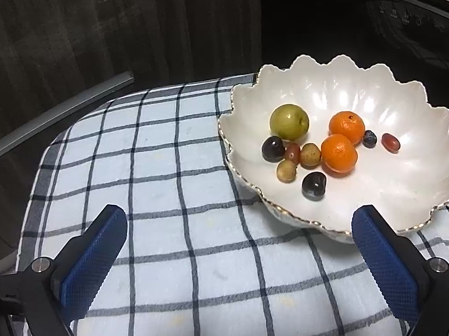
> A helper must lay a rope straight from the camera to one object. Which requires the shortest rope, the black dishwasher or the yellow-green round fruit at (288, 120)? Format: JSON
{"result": "the yellow-green round fruit"}
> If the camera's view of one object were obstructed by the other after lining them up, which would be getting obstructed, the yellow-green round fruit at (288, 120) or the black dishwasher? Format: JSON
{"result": "the black dishwasher"}
